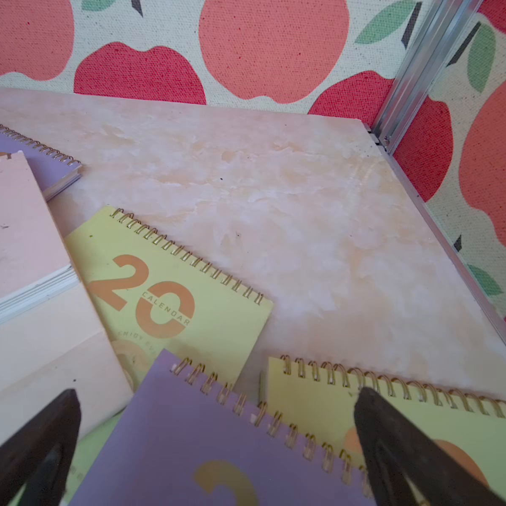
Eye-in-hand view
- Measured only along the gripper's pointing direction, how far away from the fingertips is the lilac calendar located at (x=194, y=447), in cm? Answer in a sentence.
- Ignoring sideways offset, the lilac calendar located at (x=194, y=447) is ahead of the fingertips along the approach axis by 1.4 centimetres.
